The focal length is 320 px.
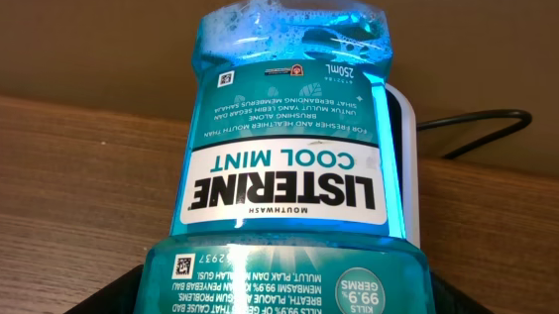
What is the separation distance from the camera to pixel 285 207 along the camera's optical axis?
6.8 cm

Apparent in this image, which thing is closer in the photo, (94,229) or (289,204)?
(289,204)

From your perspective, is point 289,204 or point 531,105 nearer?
point 289,204

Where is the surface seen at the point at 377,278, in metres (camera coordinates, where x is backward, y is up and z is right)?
(-0.063, -0.024, 0.020)

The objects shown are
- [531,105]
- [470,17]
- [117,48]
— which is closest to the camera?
[470,17]

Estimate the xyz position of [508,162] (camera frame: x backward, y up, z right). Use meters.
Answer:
(-0.249, -0.005, 0.181)

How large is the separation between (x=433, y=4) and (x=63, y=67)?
0.27 m

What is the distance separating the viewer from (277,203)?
6.9cm

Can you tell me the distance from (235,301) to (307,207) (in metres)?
0.02

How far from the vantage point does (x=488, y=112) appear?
0.21m

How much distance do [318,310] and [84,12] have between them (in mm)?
248

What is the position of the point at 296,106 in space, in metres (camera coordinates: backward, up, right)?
(-0.076, 0.012, 0.004)

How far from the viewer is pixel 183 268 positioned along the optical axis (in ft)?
0.22

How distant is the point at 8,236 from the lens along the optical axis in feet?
0.63

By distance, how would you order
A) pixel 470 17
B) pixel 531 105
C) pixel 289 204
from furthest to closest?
1. pixel 531 105
2. pixel 470 17
3. pixel 289 204

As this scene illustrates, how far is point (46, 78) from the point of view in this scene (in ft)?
0.90

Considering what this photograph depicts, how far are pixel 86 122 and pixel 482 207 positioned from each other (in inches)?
11.49

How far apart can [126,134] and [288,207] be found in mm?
212

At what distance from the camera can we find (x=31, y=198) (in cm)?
20.7

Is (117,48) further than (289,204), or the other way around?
(117,48)

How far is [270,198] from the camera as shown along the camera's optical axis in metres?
0.07

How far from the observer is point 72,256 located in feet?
0.61

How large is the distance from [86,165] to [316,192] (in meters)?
0.21
